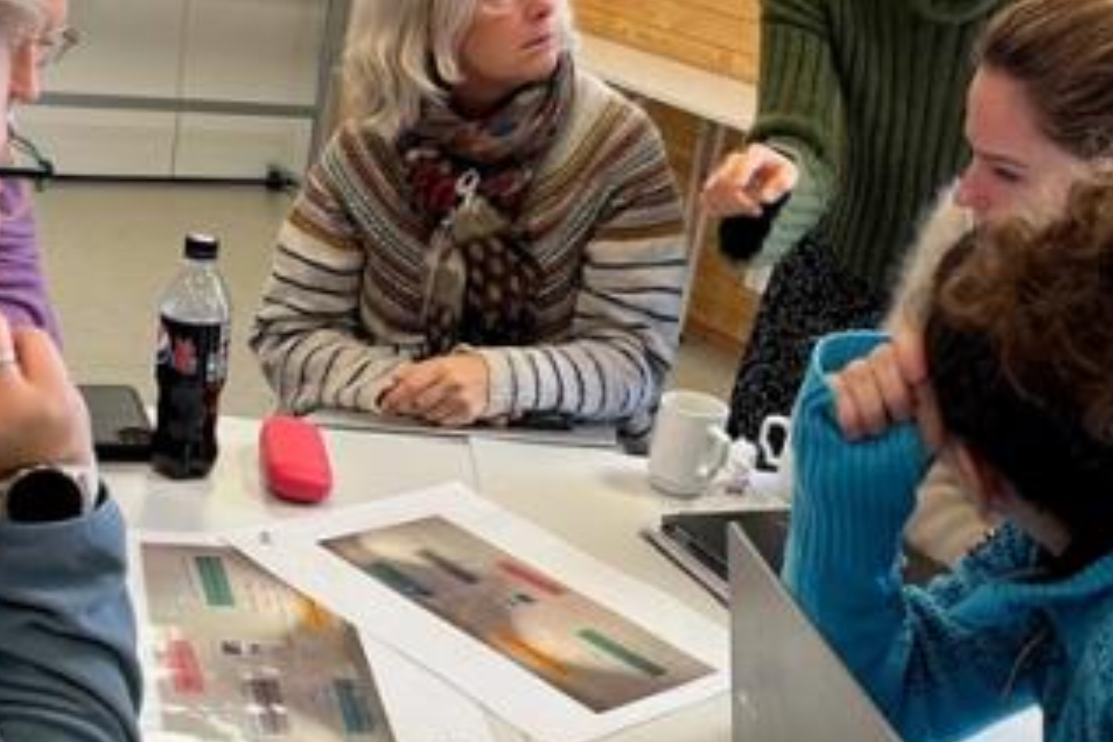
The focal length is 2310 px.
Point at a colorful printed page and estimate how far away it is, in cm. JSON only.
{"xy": [502, 610], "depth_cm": 161.0}
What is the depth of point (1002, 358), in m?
1.278
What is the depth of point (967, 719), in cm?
150.4
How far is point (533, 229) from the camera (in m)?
2.136
